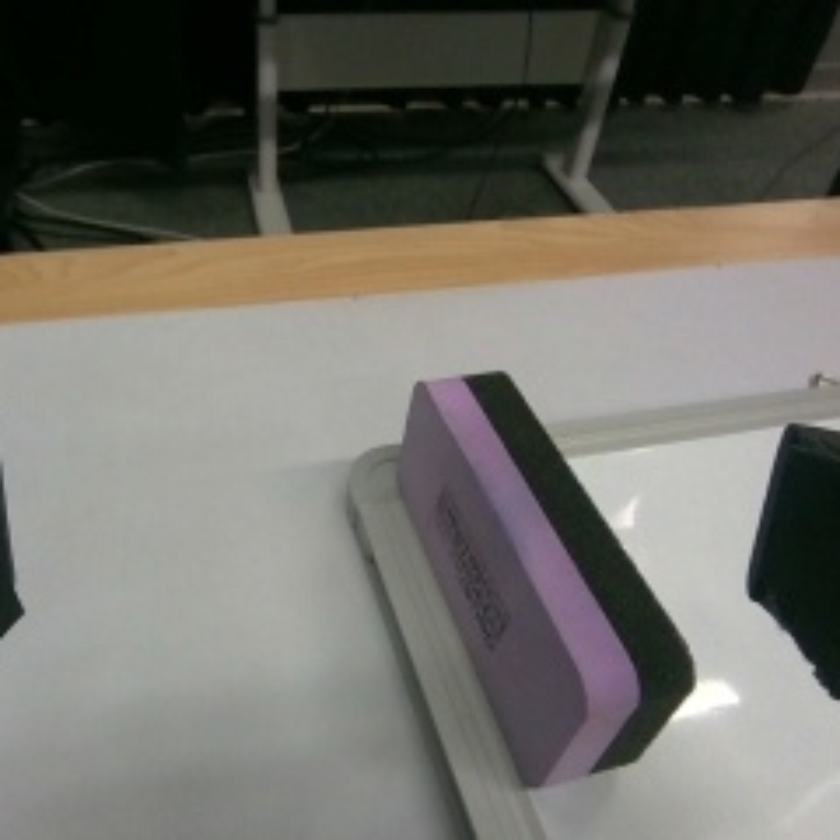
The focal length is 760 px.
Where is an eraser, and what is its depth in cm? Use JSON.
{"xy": [572, 642], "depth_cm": 16.4}
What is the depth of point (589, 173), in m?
1.89
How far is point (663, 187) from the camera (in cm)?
186.6
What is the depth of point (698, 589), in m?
0.24
